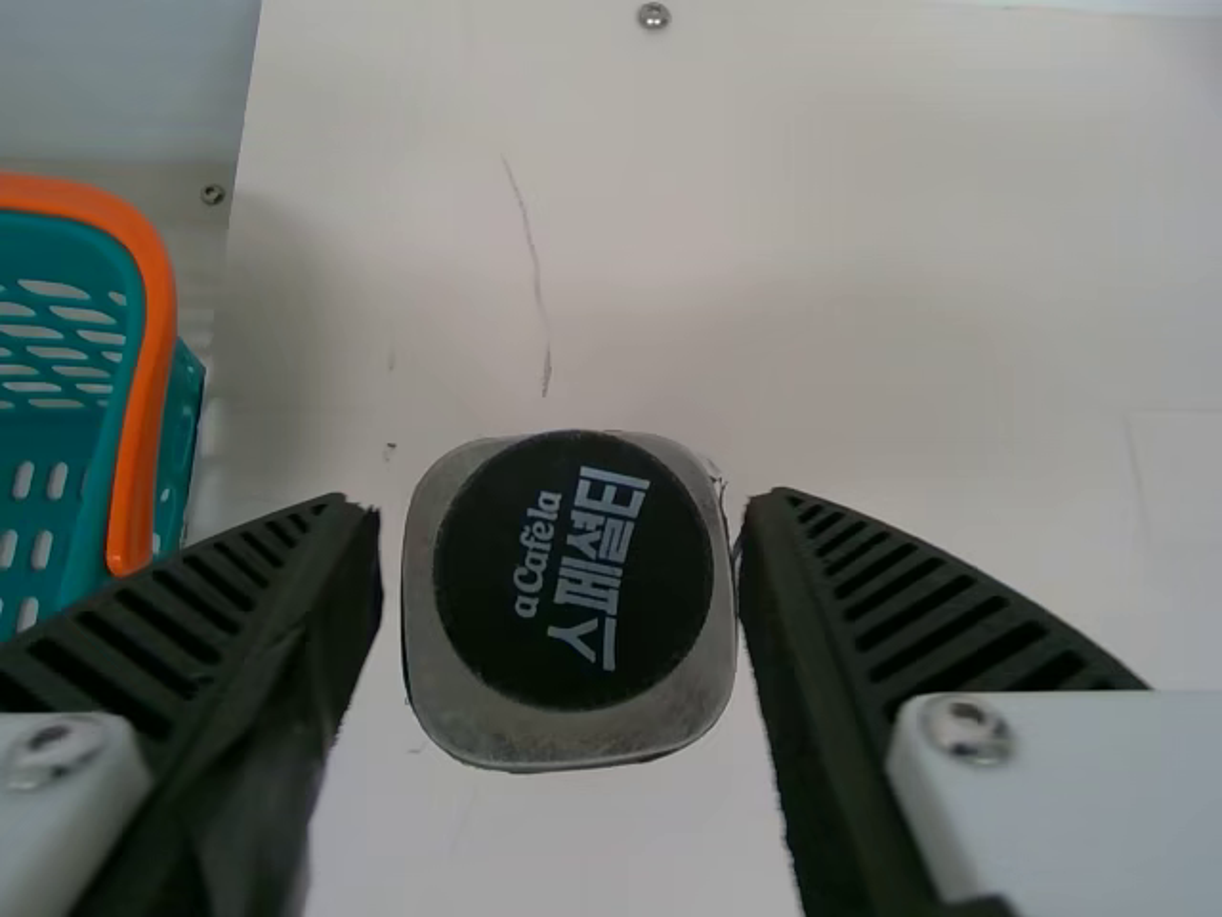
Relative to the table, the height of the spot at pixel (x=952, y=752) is 20.4 cm.
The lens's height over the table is 27.0 cm.
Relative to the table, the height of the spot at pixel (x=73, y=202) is 4.7 cm.
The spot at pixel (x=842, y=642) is 18.5 cm above the table.
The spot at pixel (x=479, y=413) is 0.0 cm above the table.
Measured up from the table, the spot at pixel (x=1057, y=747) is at 20.5 cm.
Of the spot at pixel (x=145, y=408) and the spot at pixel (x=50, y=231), the spot at pixel (x=145, y=408) is higher.
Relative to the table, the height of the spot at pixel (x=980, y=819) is 20.9 cm.
